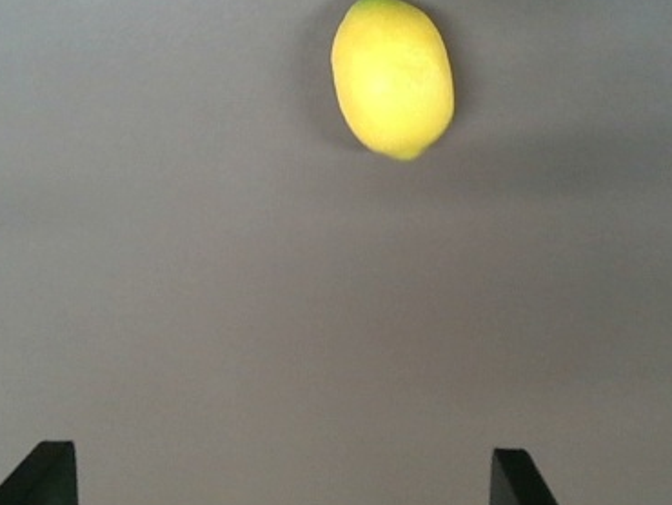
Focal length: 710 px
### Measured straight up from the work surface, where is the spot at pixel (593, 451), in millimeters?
0

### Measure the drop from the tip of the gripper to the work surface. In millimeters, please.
286

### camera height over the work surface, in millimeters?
420

